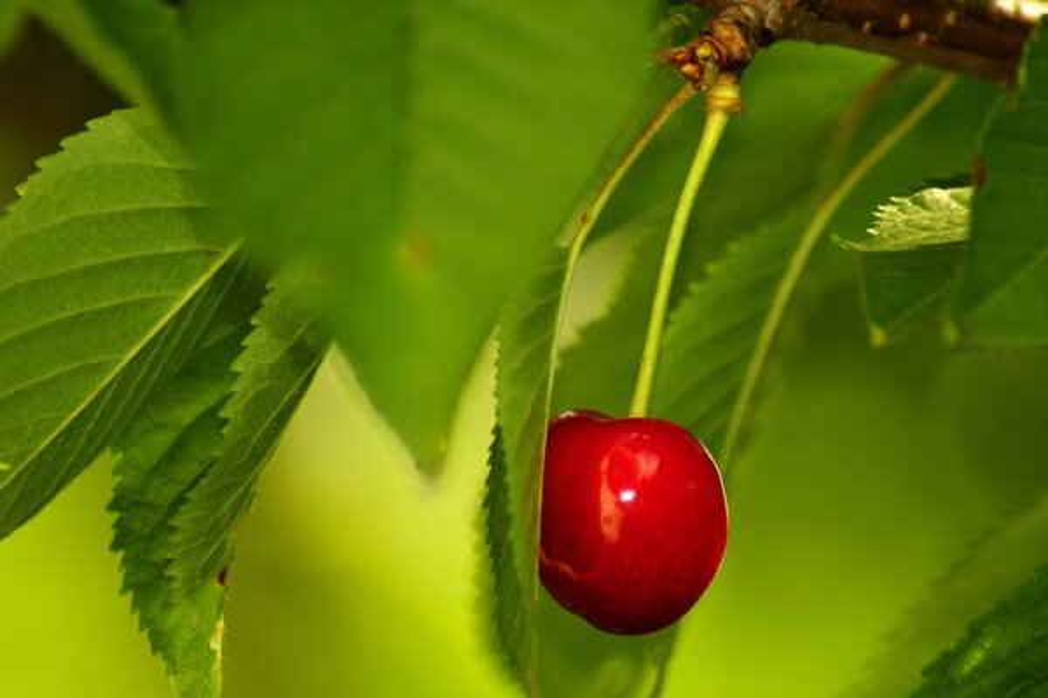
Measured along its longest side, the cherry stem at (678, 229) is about 33 mm.
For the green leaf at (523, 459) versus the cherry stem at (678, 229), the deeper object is the cherry stem.
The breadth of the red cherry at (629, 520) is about 21 mm.
